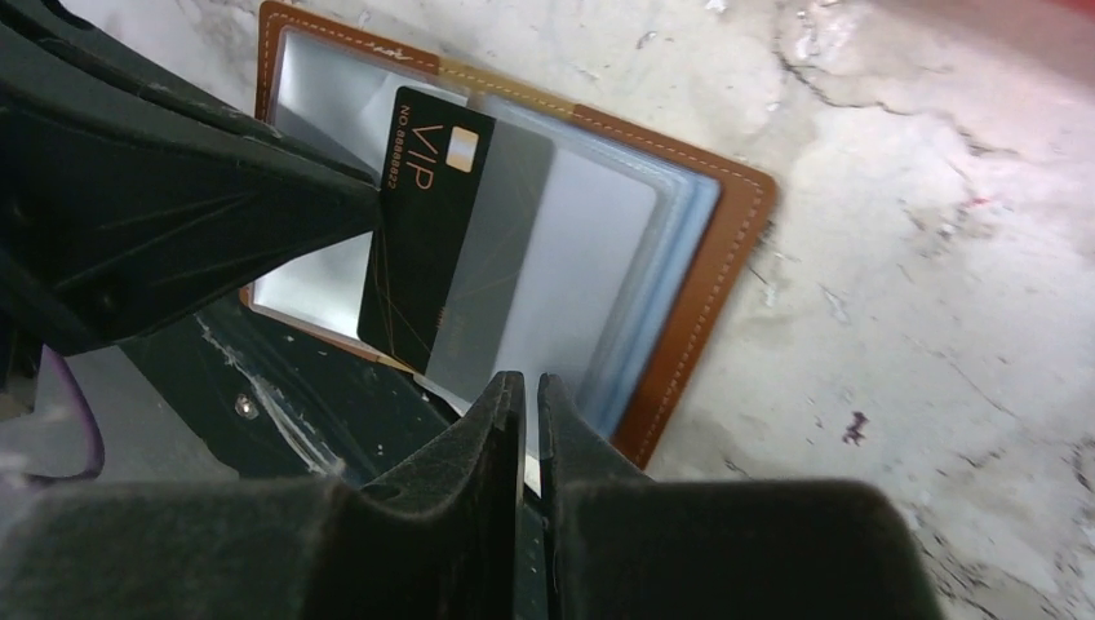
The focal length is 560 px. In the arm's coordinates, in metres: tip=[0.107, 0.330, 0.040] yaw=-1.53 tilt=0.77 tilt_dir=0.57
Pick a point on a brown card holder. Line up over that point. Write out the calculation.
Brown card holder: at (747, 199)
Spot straight below the gripper: (558, 366)
Error right in the picture ≈ 0.049 m
Error up in the picture ≈ 0.047 m
Picture right, in the arm's axes = (cos(yaw), sin(yaw)) = (cos(-1.53), sin(-1.53)) = (0.041, -0.999)
Picture up, in the arm's axes = (-sin(yaw), cos(yaw)) = (0.999, 0.041)
Move = error right × picture right + error up × picture up = 0.049 × (0.041, -0.999) + 0.047 × (0.999, 0.041) = (0.049, -0.047) m
Target = tip + move = (0.107, 0.330) + (0.049, -0.047) = (0.156, 0.283) m
Distance to move = √(0.049² + (-0.047)²) = 0.068 m
Lined up to begin with (within 0.02 m)? 0.068 ≥ 0.02, so no
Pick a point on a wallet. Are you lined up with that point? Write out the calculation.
Wallet: at (561, 277)
Spot straight below the gripper: (558, 366)
Error right in the picture ≈ 0.002 m
Error up in the picture ≈ 0.026 m
Picture right, in the arm's axes = (cos(yaw), sin(yaw)) = (cos(-1.53), sin(-1.53)) = (0.041, -0.999)
Picture up, in the arm's axes = (-sin(yaw), cos(yaw)) = (0.999, 0.041)
Move = error right × picture right + error up × picture up = 0.002 × (0.041, -0.999) + 0.026 × (0.999, 0.041) = (0.026, -0.001) m
Target = tip + move = (0.107, 0.330) + (0.026, -0.001) = (0.133, 0.329) m
Distance to move = √(0.026² + (-0.001)²) = 0.026 m
Lined up (within 0.02 m)? 0.026 ≥ 0.02, so no
